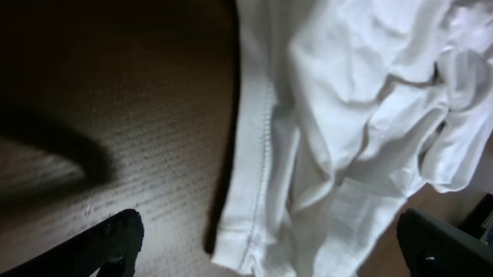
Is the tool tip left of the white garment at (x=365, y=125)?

yes

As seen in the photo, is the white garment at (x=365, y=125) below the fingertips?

No.

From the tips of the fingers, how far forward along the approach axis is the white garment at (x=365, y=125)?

Approximately 3.5 in.

